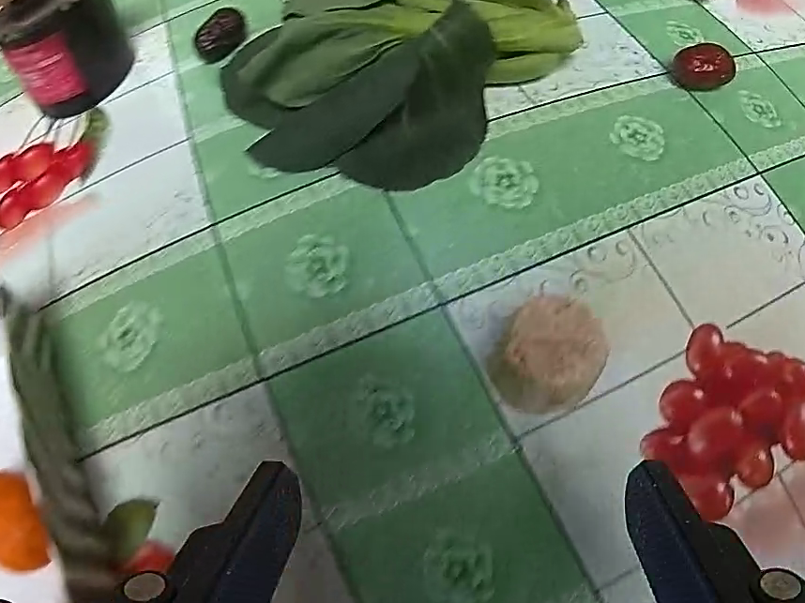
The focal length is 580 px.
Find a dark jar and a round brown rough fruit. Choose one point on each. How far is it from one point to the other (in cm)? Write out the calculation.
Dark jar: pixel (54, 26), depth ≈ 16.7 cm
Round brown rough fruit: pixel (549, 360), depth ≈ 14.9 cm
Gap in the image plane ≈ 22.6 cm
Depth gap = 16.7 − 14.9 = 1.8 cm
Distance = √(gap in the image plane² + depth gap²) = √(22.6² + 1.8²) = 22.7 cm
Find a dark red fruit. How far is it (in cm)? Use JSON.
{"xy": [701, 68], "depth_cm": 20.7}
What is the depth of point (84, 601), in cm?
10.7
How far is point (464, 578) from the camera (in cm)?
14.3
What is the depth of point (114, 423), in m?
0.155
